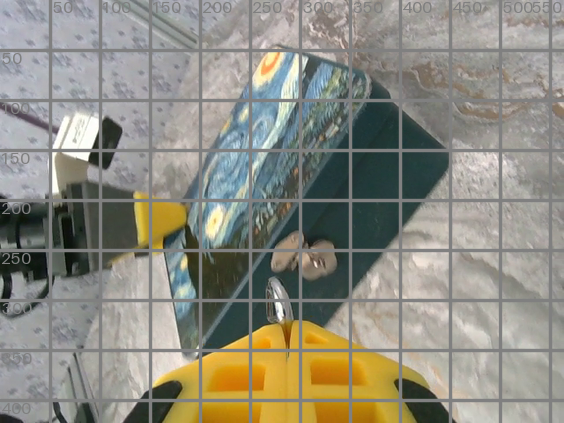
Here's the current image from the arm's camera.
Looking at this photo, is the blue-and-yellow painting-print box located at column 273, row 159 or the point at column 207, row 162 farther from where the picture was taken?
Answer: The point at column 207, row 162
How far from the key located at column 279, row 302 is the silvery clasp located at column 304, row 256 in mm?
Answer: 73 millimeters
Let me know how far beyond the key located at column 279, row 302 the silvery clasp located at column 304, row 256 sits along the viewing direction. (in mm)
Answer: 72 millimeters
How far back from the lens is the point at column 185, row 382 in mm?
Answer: 64 millimeters
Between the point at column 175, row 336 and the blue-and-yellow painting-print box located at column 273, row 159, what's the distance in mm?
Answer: 272 millimeters
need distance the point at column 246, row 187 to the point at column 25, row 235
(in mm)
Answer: 188 millimeters
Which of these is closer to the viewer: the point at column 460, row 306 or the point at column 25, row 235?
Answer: The point at column 460, row 306
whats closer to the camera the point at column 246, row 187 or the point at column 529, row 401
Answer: The point at column 529, row 401
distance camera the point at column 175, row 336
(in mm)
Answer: 371 millimeters
